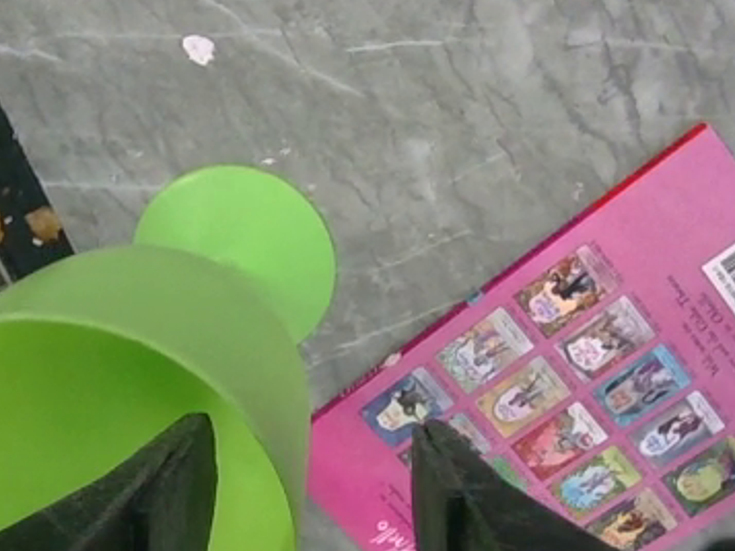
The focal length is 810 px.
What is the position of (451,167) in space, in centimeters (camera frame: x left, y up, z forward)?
(-2.9, 3.7, 28.3)

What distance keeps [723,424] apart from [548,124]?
13.1 cm

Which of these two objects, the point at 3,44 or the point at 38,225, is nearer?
the point at 3,44

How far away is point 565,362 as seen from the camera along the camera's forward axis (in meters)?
0.297

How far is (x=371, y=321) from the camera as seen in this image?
0.987 ft

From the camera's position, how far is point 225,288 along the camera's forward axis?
17.0 cm

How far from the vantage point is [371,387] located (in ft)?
0.997

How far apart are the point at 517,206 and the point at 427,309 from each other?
0.049m

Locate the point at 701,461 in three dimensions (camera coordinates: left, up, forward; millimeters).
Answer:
(-127, -71, 307)

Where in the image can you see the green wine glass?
(85, 403)

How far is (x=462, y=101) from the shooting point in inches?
10.89

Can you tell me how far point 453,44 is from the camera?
0.889 feet

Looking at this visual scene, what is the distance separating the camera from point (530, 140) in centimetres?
28.0

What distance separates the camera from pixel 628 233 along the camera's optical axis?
0.283 meters

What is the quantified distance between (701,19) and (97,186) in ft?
0.689

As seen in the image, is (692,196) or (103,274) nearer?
(103,274)

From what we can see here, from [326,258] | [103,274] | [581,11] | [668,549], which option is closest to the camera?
[103,274]

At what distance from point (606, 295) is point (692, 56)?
0.273ft
